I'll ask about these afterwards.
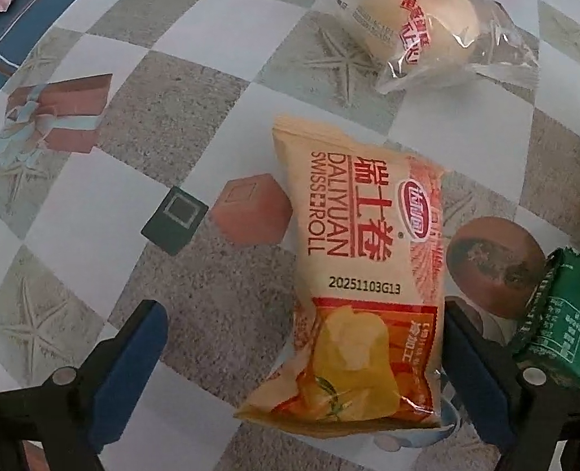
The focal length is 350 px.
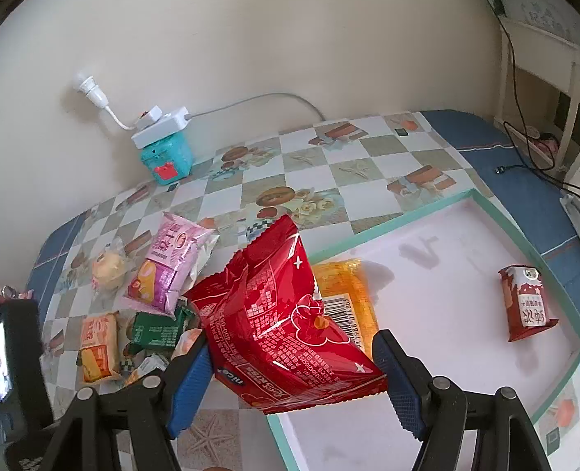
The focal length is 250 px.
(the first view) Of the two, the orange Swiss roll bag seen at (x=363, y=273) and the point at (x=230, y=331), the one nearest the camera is the orange Swiss roll bag seen at (x=363, y=273).
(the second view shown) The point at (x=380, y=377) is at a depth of 0.083 m.
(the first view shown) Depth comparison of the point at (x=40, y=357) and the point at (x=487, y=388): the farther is the point at (x=40, y=357).
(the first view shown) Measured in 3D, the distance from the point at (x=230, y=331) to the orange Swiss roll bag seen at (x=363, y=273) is 0.059 m.
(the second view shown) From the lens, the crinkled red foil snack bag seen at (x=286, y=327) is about 0.088 m away.
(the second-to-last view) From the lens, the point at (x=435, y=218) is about 0.098 m away.
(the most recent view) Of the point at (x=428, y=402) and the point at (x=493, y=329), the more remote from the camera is the point at (x=493, y=329).
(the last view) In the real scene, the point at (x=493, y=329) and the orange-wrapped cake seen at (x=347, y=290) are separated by 0.148 m, point to point.
